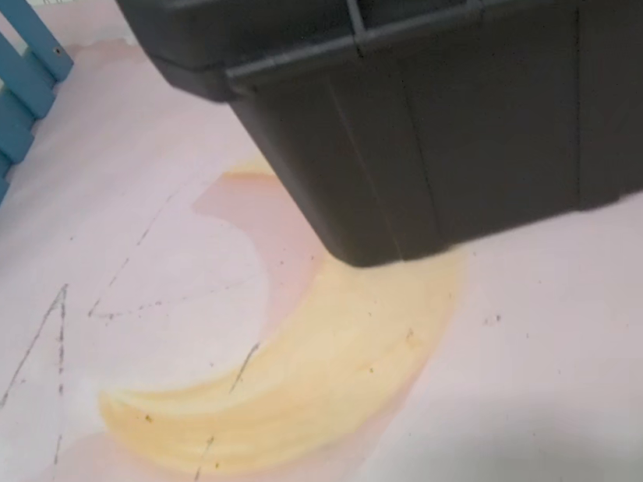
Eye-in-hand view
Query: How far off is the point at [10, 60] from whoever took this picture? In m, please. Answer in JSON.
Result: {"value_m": 0.365}
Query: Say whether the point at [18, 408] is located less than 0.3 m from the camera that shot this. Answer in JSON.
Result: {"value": true}
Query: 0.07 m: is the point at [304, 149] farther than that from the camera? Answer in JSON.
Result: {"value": true}
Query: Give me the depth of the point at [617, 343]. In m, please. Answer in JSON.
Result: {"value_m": 0.151}
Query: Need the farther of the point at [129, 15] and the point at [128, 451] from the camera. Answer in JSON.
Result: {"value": "point at [128, 451]"}
